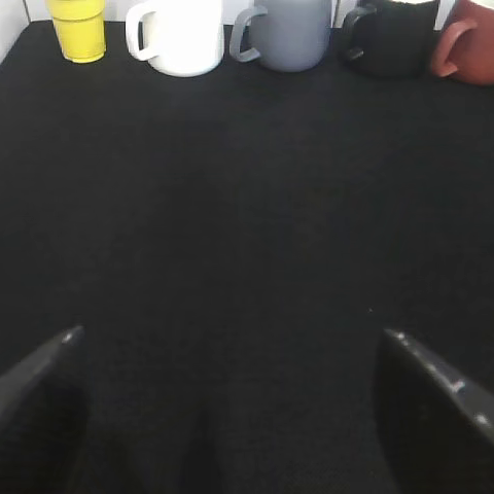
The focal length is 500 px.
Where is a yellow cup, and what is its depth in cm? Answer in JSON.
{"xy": [79, 27], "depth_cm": 53.8}
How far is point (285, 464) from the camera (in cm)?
26.9
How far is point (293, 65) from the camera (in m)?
0.536
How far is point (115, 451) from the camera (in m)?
0.274
